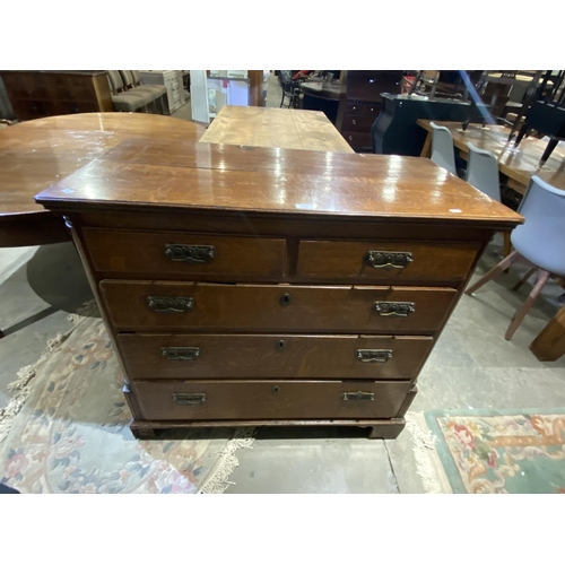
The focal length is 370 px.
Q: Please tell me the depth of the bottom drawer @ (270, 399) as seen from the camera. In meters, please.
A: 1.19 metres
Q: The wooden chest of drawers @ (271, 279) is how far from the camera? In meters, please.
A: 0.92 metres
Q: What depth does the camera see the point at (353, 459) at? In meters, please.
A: 1.28 metres
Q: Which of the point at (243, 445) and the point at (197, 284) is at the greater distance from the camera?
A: the point at (243, 445)
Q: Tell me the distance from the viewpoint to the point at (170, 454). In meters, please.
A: 1.25 metres
